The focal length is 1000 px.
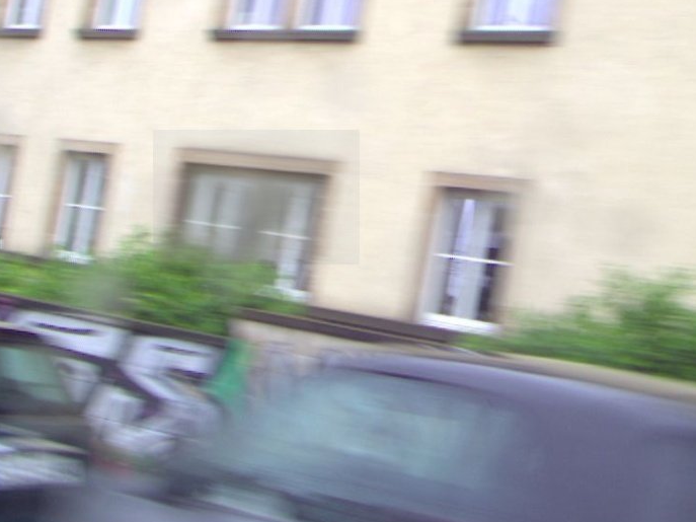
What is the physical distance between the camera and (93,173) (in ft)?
58.0

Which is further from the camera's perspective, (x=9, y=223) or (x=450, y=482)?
(x=9, y=223)

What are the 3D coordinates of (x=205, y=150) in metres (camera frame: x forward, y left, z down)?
(16.03, 2.17, -1.62)

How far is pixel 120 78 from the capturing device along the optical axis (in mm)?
17415

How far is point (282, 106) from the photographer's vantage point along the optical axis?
1529 centimetres

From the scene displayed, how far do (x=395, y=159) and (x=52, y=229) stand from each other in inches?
274

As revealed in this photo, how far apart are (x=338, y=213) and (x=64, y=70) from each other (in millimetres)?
6612

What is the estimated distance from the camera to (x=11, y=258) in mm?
17794

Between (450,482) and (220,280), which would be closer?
(450,482)

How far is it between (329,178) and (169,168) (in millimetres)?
3210

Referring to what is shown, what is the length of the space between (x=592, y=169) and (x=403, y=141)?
286cm

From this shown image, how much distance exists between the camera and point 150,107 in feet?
55.3

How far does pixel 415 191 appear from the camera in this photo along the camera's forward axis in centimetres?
1376

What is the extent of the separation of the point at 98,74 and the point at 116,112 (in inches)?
32.0

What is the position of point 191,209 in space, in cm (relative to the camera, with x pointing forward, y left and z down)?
(1608, 240, -76)

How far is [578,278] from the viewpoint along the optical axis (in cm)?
1219

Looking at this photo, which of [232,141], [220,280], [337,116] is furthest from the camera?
[232,141]

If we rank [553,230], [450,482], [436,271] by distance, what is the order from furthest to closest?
[436,271] > [553,230] > [450,482]

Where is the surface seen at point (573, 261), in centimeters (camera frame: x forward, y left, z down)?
(1226, -282, 1)

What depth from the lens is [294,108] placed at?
1514 centimetres

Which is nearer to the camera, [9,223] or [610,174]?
[610,174]

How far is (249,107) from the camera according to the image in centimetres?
1565

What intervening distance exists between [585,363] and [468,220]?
6.59 meters
